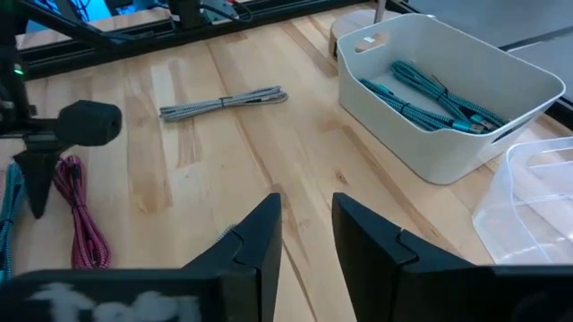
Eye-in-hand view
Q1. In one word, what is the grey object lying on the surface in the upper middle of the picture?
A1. Cable

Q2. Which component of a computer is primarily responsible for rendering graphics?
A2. The graphics processing unit

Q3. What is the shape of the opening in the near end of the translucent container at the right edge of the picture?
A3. Rounded elongated slot

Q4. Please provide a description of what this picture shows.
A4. A black gripper is positioned above a wooden work surface on which bundled cables lie near a white bin and a translucent container.

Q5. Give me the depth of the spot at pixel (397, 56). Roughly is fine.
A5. 16 inches

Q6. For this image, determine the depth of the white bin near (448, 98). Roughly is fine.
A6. 14 inches

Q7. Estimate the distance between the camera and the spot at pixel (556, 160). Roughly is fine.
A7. 12 inches

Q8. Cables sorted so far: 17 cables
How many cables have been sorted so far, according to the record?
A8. According to the record, 17 cables have been sorted so far.

